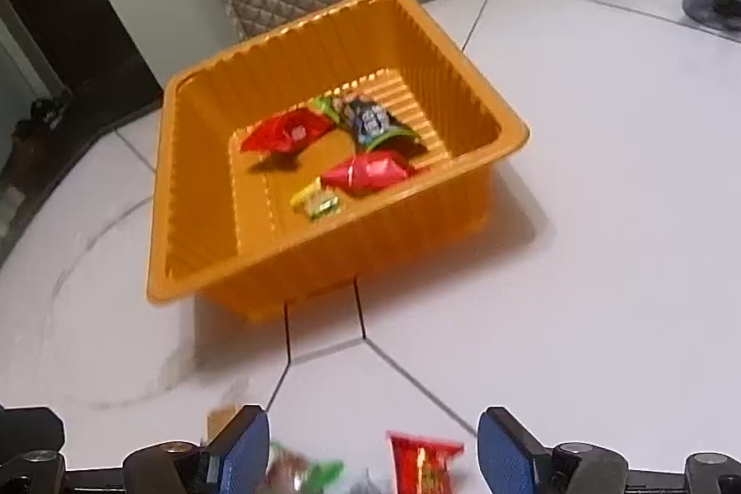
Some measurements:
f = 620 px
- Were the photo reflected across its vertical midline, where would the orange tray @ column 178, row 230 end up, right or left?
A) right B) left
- A)
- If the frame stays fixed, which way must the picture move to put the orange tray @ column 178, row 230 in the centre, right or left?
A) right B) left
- A)
